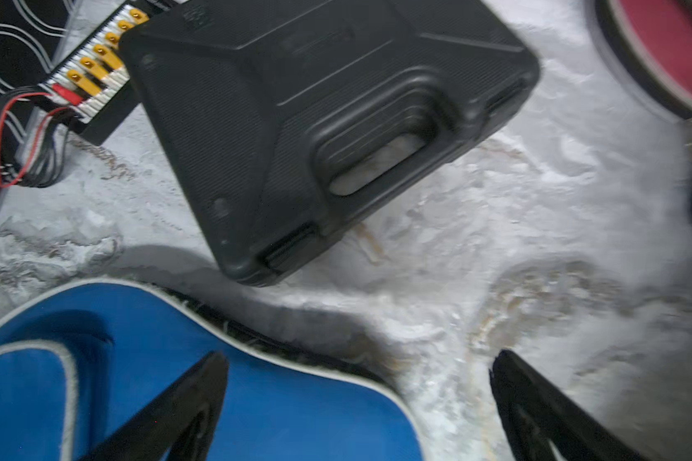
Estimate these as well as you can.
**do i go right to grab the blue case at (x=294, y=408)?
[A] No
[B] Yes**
[A] No

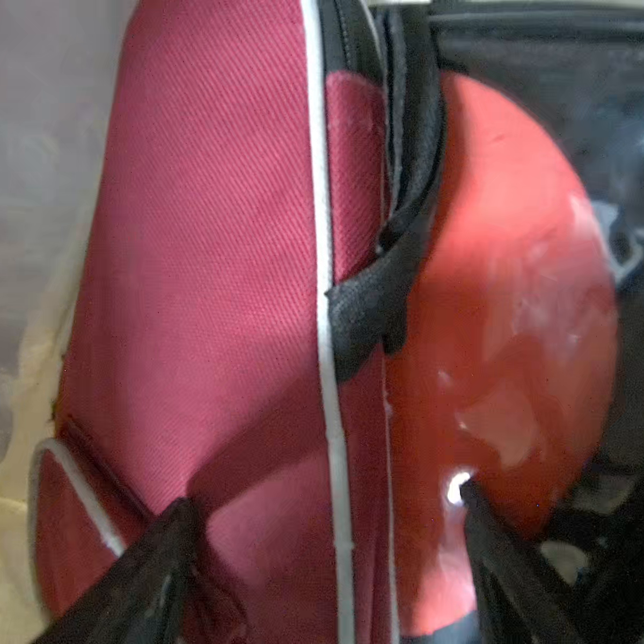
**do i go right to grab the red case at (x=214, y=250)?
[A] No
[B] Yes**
[A] No

